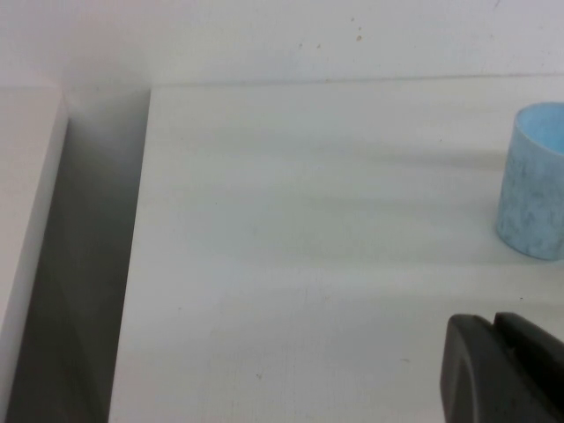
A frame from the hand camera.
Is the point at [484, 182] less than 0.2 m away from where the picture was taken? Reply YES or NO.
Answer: NO
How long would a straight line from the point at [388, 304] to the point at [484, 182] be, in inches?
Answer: About 6.8 in
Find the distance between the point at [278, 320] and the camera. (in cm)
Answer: About 32.3 cm
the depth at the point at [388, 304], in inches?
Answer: About 13.2 in
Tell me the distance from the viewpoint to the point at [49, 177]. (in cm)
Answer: About 46.6 cm
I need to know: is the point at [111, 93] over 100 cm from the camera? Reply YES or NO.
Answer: NO
